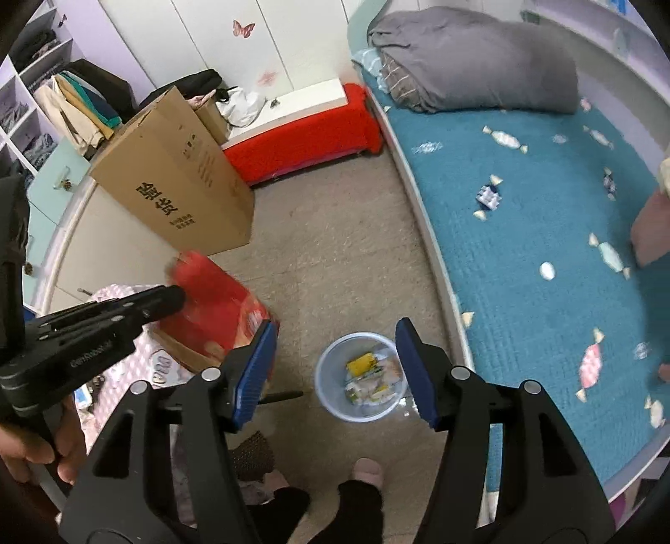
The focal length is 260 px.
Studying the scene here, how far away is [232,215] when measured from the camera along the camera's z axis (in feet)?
3.840

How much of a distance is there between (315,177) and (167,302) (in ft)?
4.415

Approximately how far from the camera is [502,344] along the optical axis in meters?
0.426

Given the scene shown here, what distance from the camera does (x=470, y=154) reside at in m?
0.645

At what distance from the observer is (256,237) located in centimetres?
130.4

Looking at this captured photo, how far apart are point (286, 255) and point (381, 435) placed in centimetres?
87.2

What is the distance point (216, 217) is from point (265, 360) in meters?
1.181

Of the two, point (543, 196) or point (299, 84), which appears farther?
point (299, 84)

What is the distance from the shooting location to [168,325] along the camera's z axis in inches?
6.00

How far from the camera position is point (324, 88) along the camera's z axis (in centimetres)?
112.1

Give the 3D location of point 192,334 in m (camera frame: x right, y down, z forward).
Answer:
(-0.100, 0.045, 0.158)

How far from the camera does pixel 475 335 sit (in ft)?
1.497

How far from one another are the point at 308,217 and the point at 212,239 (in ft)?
1.704

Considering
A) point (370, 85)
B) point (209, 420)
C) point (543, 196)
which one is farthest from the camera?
point (370, 85)

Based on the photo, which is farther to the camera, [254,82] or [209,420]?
[254,82]

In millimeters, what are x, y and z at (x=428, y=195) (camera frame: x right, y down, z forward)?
(246, -201, 632)

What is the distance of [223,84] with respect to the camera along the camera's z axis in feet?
3.543
